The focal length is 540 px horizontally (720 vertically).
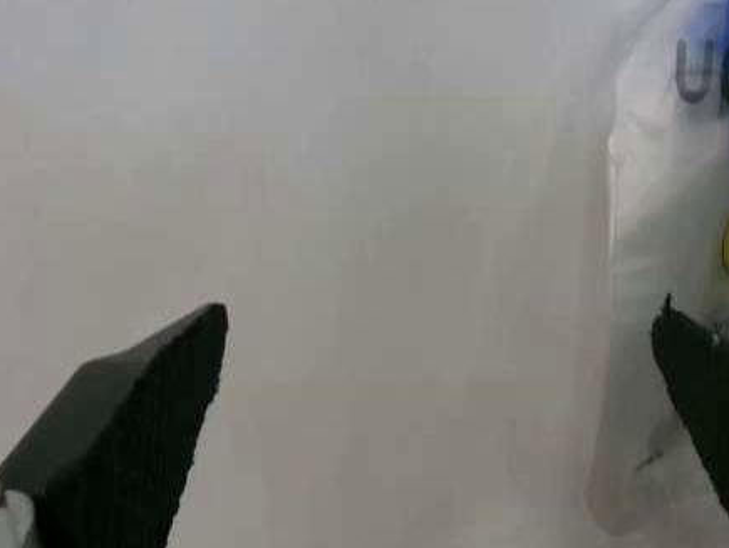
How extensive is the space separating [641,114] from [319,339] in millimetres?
265

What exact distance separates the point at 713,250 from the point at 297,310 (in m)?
0.311

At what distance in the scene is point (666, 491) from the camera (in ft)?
1.325

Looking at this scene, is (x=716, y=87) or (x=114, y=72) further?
(x=114, y=72)

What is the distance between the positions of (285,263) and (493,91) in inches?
7.39

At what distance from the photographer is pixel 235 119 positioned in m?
0.423

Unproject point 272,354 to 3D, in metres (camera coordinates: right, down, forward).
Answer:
(-0.076, 0.051, 0.455)

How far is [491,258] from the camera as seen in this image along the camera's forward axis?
0.426 meters

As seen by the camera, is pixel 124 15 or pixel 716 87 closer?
pixel 716 87

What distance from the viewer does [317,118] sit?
0.418m

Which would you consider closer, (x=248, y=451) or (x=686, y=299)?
(x=686, y=299)

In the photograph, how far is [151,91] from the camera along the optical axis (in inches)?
16.71

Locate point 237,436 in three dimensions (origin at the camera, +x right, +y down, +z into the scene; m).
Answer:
(-0.110, 0.106, 0.472)

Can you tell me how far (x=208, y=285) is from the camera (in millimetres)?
451

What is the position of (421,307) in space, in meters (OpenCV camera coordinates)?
(0.047, 0.021, 0.437)

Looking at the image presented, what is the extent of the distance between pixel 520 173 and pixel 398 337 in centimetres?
13.6

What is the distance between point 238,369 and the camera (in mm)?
461

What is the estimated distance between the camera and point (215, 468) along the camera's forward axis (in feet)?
1.574

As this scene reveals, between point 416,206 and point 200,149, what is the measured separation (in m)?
0.169

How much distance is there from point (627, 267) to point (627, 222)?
0.075 feet

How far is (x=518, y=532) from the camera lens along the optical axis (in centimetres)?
46.4
